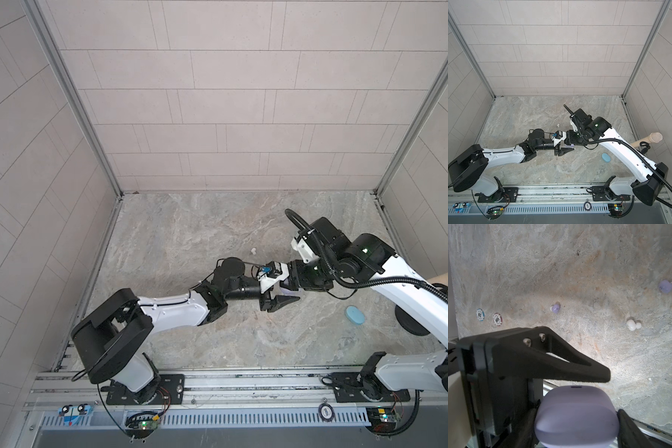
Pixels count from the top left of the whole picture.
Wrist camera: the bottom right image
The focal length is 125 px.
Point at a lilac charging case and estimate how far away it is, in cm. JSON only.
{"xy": [576, 398], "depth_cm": 8.7}
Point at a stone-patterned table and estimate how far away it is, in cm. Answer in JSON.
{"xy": [595, 263], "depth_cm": 26.6}
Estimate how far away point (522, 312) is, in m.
0.37
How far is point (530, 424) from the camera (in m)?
0.08
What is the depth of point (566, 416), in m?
0.08
